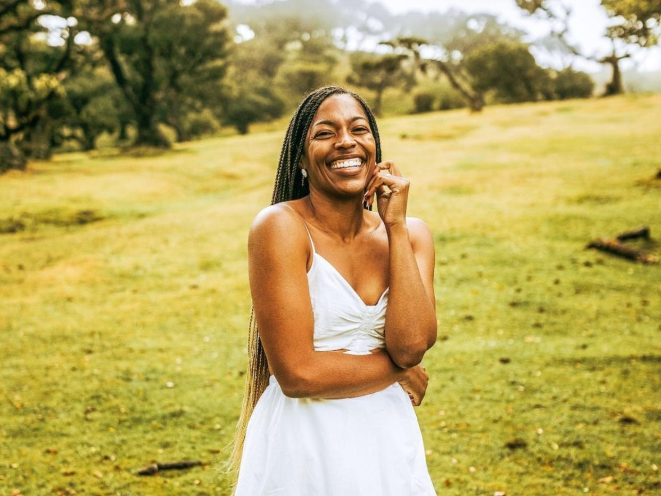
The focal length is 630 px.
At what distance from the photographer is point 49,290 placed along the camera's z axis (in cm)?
1062

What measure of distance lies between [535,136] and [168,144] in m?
18.7

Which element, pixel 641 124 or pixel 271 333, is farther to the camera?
pixel 641 124

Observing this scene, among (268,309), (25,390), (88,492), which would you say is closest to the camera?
(268,309)

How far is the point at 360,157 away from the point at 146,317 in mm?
7476

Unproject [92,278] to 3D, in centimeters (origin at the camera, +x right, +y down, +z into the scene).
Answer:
(-426, 55, 1124)

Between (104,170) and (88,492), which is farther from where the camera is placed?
(104,170)

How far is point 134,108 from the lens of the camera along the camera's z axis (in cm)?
3294

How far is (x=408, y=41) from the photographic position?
37031mm

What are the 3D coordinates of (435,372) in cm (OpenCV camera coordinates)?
(119, 142, 715)

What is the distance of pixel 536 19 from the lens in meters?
35.2

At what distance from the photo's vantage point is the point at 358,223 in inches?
103

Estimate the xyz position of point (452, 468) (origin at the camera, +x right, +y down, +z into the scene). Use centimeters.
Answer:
(100, 180, 514)

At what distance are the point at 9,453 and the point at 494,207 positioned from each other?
11.7m

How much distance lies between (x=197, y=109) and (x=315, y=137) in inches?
1750

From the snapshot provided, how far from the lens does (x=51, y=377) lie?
7164 mm

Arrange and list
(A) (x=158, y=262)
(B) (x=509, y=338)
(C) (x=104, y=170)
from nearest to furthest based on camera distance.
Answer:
1. (B) (x=509, y=338)
2. (A) (x=158, y=262)
3. (C) (x=104, y=170)

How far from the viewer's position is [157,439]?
18.9 ft

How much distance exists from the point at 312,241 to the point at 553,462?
3.79 meters

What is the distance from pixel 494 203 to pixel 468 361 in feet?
27.8

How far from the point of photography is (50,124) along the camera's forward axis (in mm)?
27125

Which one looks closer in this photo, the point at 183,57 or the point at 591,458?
the point at 591,458

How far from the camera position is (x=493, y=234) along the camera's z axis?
498 inches
